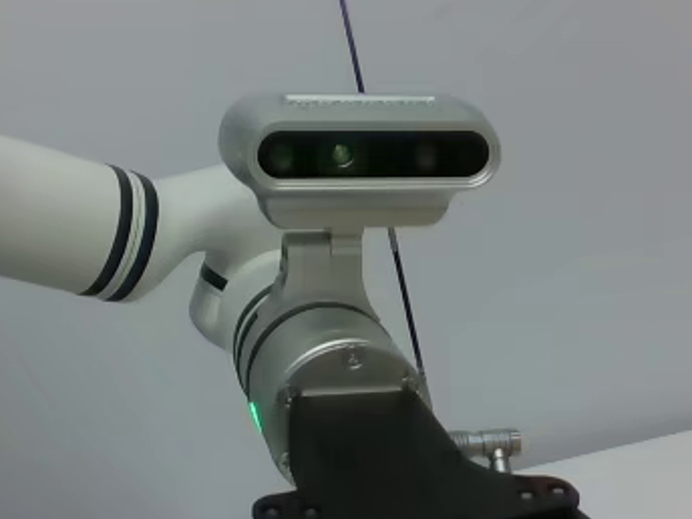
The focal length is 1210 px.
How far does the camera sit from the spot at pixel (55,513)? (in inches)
Maybe 33.9 inches.

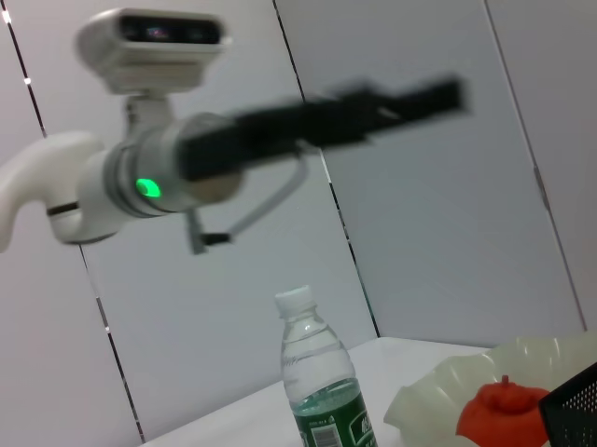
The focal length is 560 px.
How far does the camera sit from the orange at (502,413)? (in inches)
Maybe 16.4 inches.

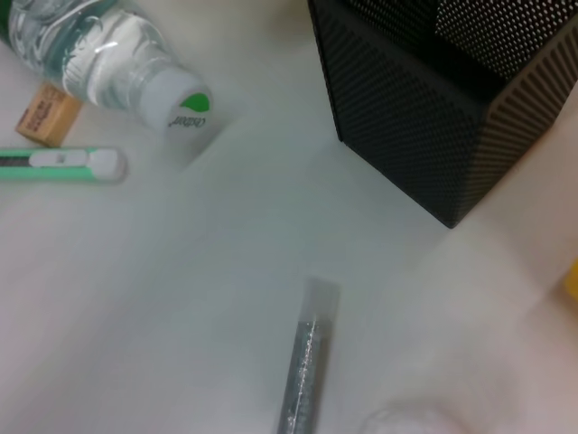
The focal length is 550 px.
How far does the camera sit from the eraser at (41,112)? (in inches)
Maybe 11.7 inches.

